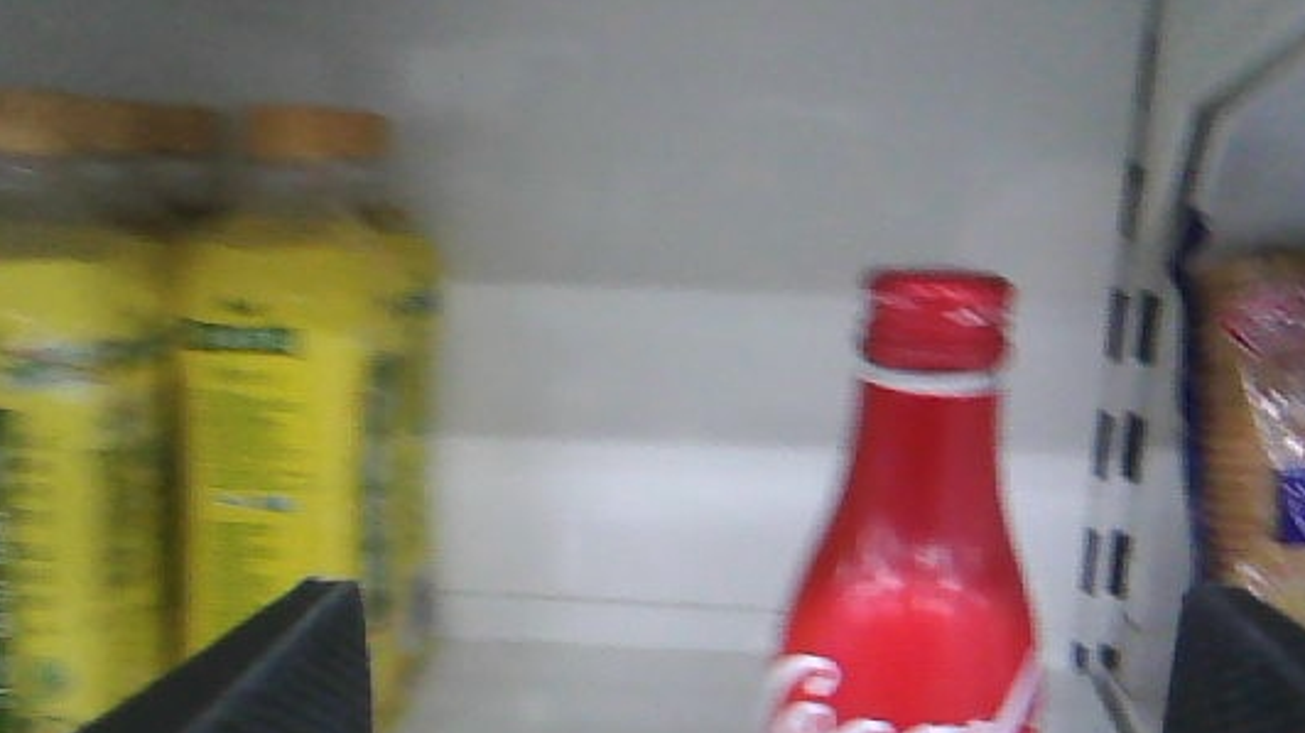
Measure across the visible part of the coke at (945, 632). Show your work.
Physical span ≈ 4.7 cm
Edge pixels: (786, 632), (1036, 632)
Apparent span = 1036 - 786 = 250 px
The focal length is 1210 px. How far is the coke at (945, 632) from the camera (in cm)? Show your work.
Depth = focal length × physical span / apparent span = 1210 × 4.7 / 250 = 22.7 cm
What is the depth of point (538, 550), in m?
0.494
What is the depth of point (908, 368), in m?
0.219
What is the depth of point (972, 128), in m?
0.459
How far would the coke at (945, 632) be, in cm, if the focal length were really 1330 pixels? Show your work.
Depth = focal length × physical span / apparent span = 1330 × 4.7 / 250 = 25.0 cm
